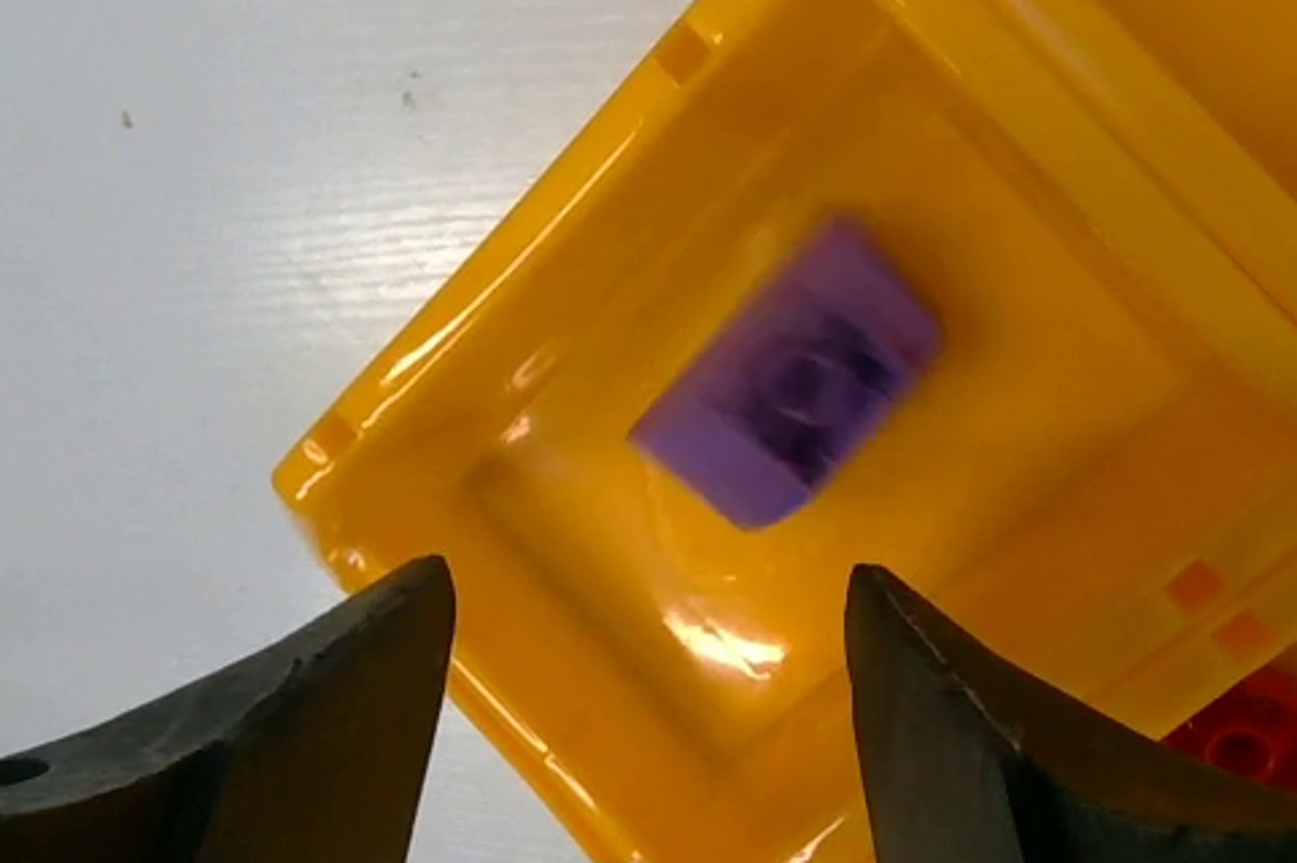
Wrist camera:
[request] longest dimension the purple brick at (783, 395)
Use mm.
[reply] 58 millimetres
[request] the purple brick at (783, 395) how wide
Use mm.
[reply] 36 millimetres
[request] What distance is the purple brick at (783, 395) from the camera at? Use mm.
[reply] 211 millimetres
